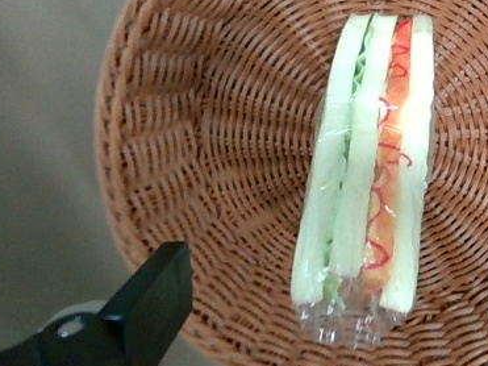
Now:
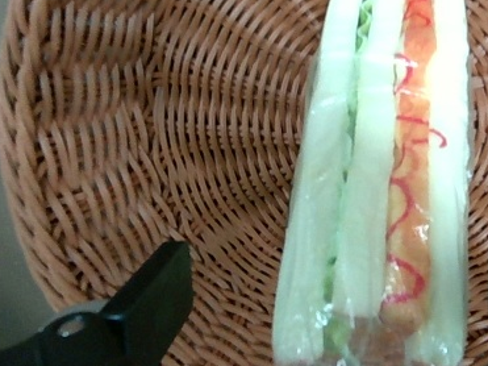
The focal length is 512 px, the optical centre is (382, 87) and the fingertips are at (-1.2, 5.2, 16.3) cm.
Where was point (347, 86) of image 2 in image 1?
[345, 122]
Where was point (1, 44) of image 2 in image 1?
[100, 82]
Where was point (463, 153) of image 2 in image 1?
[422, 171]
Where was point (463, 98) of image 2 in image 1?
[425, 131]
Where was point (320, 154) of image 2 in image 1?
[324, 170]
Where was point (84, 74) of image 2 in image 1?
[154, 102]
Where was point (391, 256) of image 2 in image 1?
[368, 238]
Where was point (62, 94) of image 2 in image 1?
[139, 117]
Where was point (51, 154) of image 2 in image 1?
[131, 161]
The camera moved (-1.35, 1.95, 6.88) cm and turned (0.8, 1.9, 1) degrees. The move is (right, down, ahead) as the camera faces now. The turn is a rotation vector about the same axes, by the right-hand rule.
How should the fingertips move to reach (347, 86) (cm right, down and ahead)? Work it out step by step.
Same point in image 1: (345, 122)
Lens distortion: small
Without the rotation = (345, 122) rotated by (-0.8, -1.9, -1) degrees = (329, 130)
Shift in y = 130 - 86 = 44 px
Pixels from centre = 130 - 87 = 43 px
Depth = (focal length * move down - pixels from centre * move ahead) / shift = (512 * 1.95 - 43 * 6.88) / 44 = (998.4 - 295.84) / 44 = 702.56 / 44 = 16.0 cm
Right of the camera = (x - centre x) * depth / focal length = (347 - 382) * 16.0 / 512 = -1.1 cm
Down from the camera = (y - centre y) * depth / focal length = (86 - 87) * 16.0 / 512 = 0.0 cm
From the fingertips = (right, down, depth) - fingertips = (-1.1, 0.0, 16.0) - (-1.2, 5.2, 16.3) = (0.1, -5.2, -0.3) cm
Would closing now pinch that exact spot? no
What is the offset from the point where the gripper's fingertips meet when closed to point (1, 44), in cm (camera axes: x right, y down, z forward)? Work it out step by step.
Same point in image 1: (100, 82)
Lens distortion: small
Without the rotation = (100, 82) rotated by (-0.8, -1.9, -1) degrees = (77, 94)
Shift in x = 77 - 1 = 76 px
Pixels from centre = 77 - 382 = -305 px
Depth = (focal length * move right - pixels from centre * move ahead) / shift = (512 * (-1.35) - (-305) * 6.88) / 76 = (-691.2 - (-2098.4)) / 76 = 1407.2 / 76 = 18.5 cm
Right of the camera ≈ -13.9 cm
Down from the camera ≈ -1.6 cm
From the fingertips = (right, down, depth) - fingertips = (-13.9, -1.6, 18.5) - (-1.2, 5.2, 16.3) = (-12.7, -6.8, 2.2) cm
Would closing now pinch that exact spot? no
